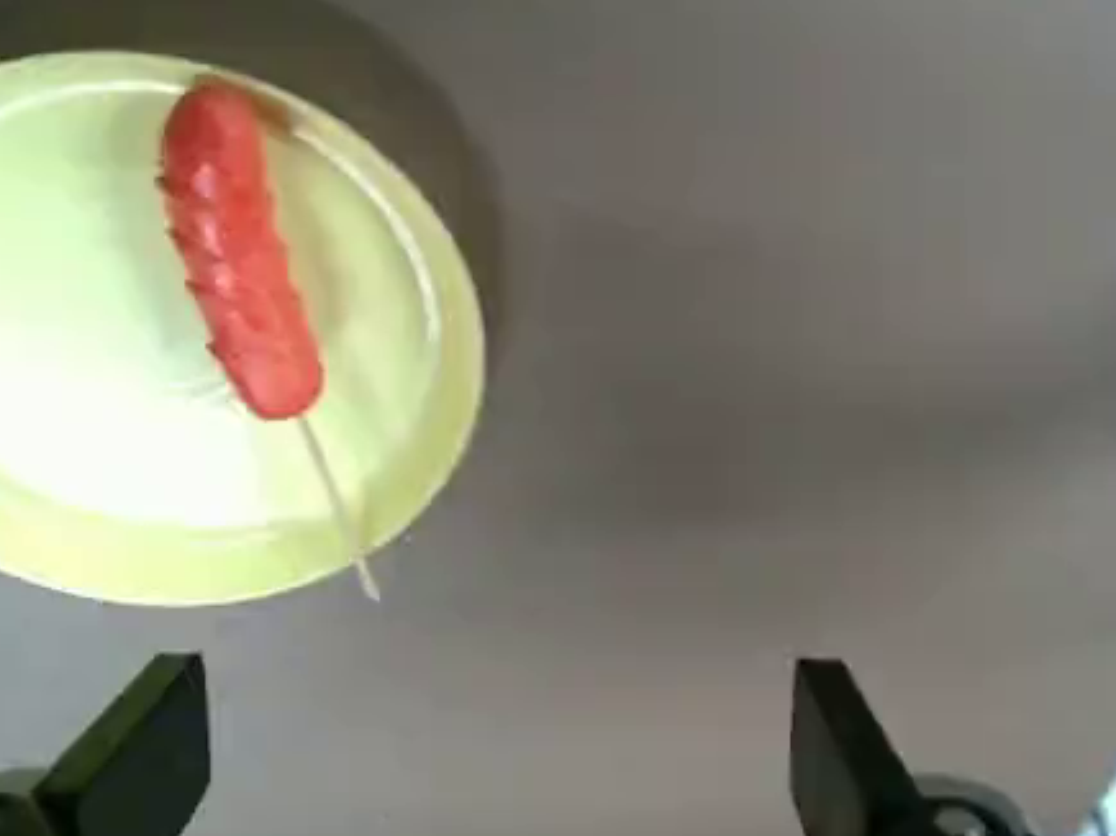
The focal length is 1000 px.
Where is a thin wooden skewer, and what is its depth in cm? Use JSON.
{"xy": [339, 506], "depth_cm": 33.3}
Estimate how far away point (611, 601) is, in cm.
38.8
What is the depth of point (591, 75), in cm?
27.3
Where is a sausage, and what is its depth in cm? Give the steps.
Position in the image: (242, 252)
Edge pixels: (213, 354), (313, 331)
Span in the image = sqrt((313 - 213)^2 + (354 - 331)^2) = 103 px
Real span: about 2.8 cm
Depth = focal length * real span / span in the image = 1000 * 2.8 / 103 = 27.2 cm
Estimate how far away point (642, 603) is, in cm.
39.2
